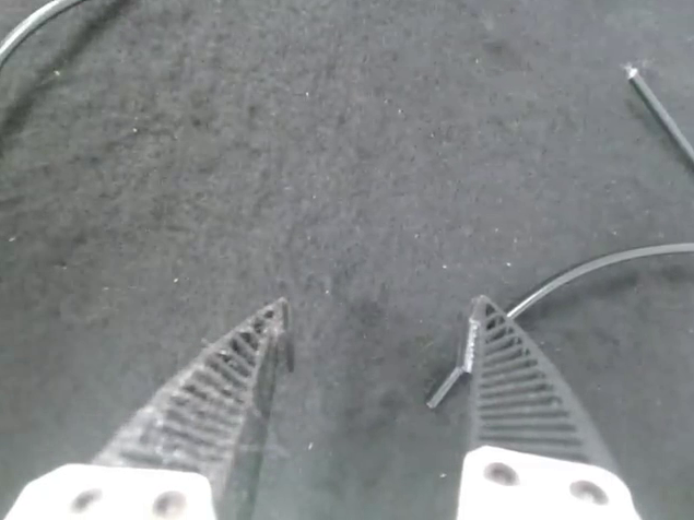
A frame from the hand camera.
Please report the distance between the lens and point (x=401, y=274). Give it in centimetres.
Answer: Point (x=401, y=274) is at a depth of 15.5 cm.
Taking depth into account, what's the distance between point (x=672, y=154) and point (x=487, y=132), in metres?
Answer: Taking depth into account, point (x=672, y=154) and point (x=487, y=132) are 0.063 m apart.
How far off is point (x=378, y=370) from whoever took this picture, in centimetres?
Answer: The range from the camera to point (x=378, y=370) is 14.9 cm.
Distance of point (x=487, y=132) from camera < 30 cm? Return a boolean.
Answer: True
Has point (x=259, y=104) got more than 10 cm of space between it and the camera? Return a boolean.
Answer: True
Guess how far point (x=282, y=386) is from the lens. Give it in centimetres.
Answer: Point (x=282, y=386) appears at a camera distance of 14.7 cm.
